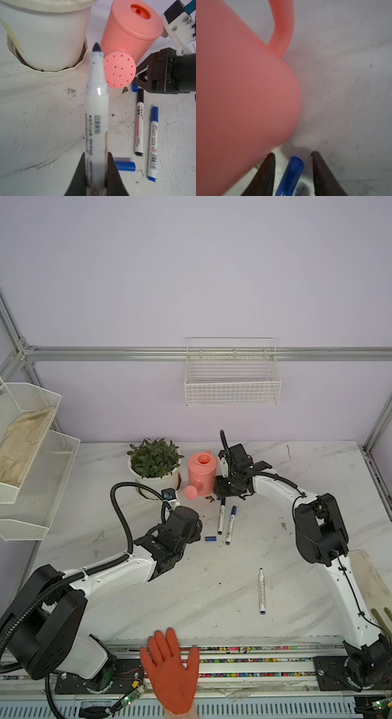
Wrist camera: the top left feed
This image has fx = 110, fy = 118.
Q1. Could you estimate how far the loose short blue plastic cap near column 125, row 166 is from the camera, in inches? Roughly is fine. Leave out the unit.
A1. 8

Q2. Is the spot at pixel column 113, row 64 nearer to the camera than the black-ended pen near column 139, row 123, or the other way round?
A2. spot at pixel column 113, row 64

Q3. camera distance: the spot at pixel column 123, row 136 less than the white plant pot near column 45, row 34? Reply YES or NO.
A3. NO

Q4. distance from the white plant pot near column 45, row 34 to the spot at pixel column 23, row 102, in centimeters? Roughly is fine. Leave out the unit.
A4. 12

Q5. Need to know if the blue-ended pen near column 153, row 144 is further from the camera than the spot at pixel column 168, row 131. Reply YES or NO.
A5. NO

